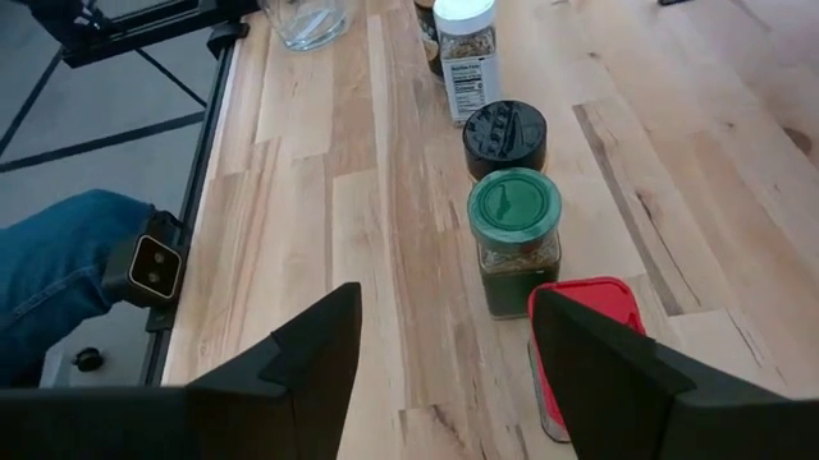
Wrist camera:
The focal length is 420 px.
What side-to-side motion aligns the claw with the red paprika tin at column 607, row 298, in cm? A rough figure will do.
8 centimeters to the right
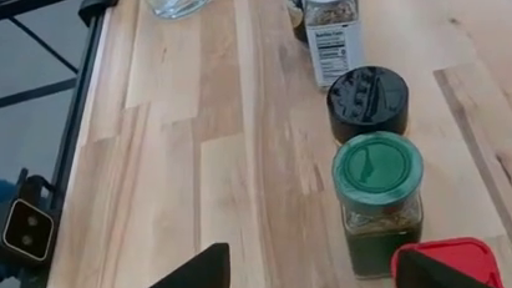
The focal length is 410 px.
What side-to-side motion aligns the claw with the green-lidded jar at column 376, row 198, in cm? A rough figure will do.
4 centimeters to the right
